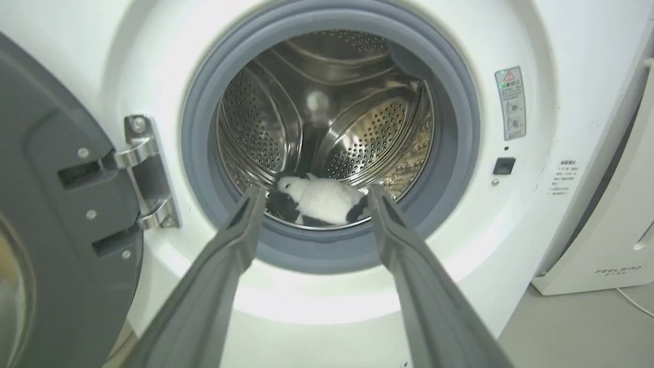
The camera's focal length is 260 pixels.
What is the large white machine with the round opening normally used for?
It is normally used for washing clothes.

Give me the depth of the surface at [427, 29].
The surface at [427, 29] sits about 23.9 cm away.

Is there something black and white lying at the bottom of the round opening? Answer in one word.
Yes

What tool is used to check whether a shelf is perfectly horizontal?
A spirit level

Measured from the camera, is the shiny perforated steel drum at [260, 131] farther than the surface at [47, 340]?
yes

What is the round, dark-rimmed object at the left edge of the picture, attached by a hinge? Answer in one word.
Door

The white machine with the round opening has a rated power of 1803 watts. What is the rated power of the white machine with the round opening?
Its rated power is 1803 watts.

